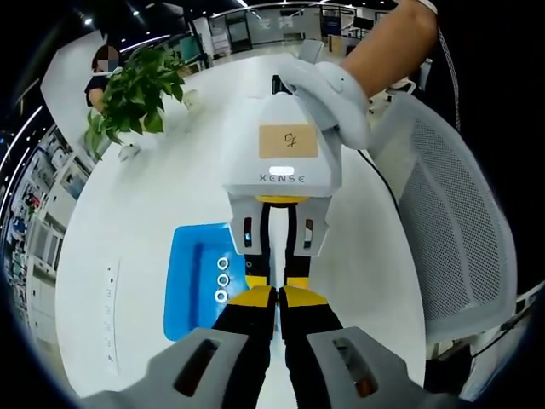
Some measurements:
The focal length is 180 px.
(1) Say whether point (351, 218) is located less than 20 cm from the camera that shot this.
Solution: Nope
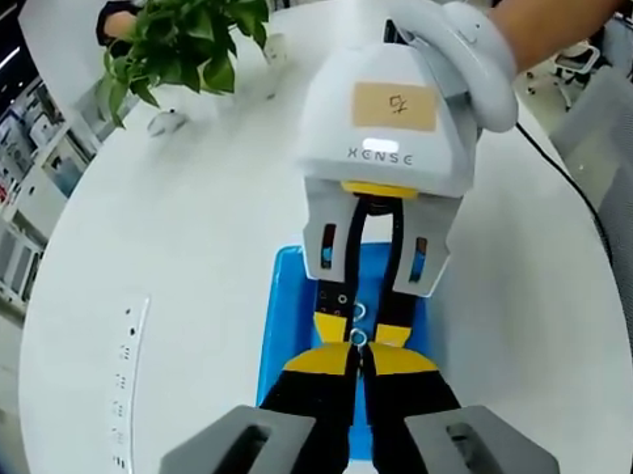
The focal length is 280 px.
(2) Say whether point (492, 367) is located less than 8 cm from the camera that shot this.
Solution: Nope
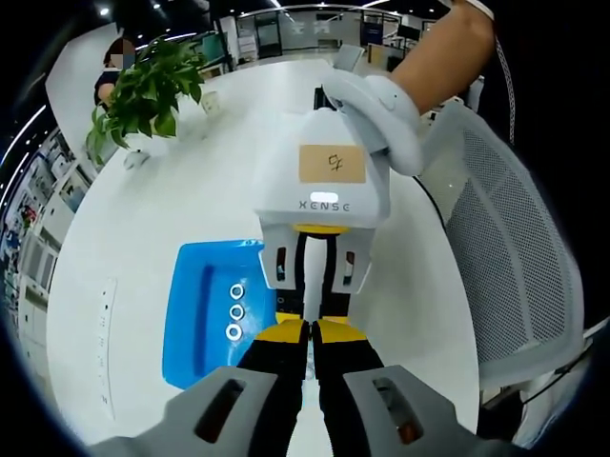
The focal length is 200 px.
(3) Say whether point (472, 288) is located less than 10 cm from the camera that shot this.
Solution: Nope
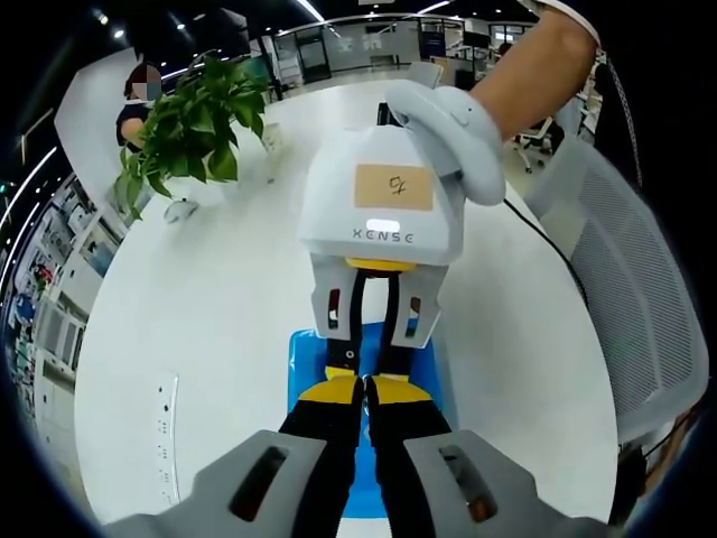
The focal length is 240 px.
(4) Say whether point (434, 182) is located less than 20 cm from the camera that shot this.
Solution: Yep
